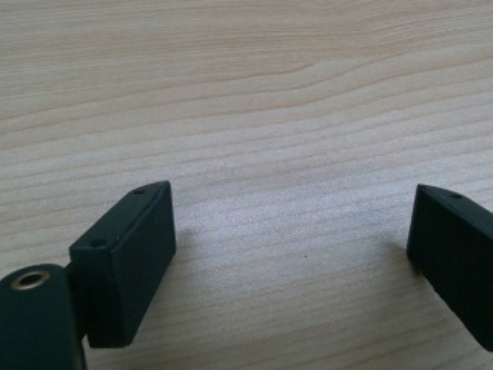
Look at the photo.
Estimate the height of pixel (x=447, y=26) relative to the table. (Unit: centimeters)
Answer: 0.0
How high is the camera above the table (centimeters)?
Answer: 11.0
